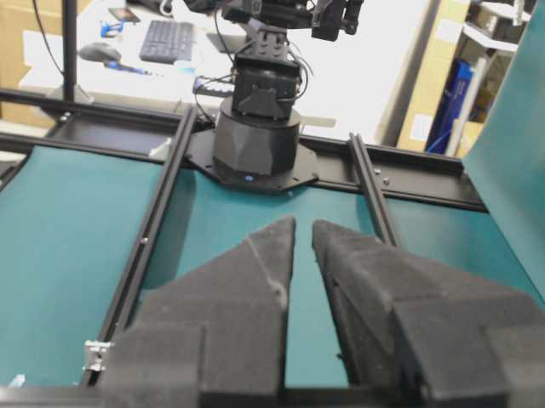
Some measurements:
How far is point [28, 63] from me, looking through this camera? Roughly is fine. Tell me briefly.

I'd estimate 91 inches.

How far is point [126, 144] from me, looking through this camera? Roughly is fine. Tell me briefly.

I'd estimate 34 inches.

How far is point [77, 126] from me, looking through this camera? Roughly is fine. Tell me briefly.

I'd estimate 35 inches.

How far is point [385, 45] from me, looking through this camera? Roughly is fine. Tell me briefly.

I'd estimate 91 inches.

